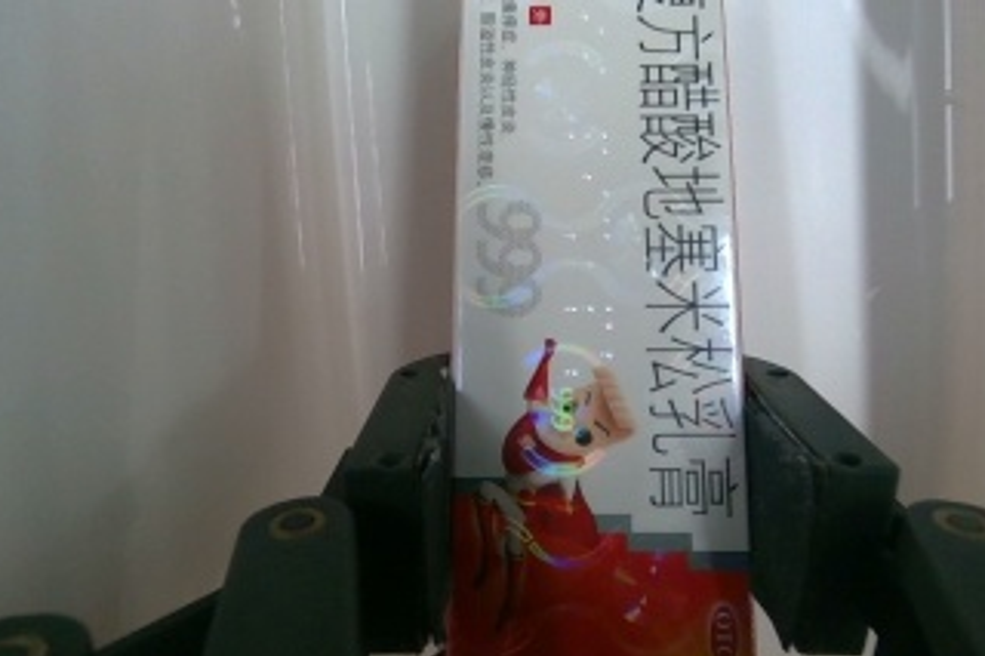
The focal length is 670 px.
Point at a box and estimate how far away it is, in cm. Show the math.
Position in the image: (598, 506)
Opposite edges: (457, 346), (737, 346)
Apparent size = 737 - 457 = 280 px
Physical size ~ 3.9 cm
Distance = focal length * physical size / apparent size = 670 * 3.9 / 280 = 9.3 cm
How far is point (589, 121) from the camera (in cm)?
10.0
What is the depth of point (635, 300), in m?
0.094
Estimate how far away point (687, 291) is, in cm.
9.4
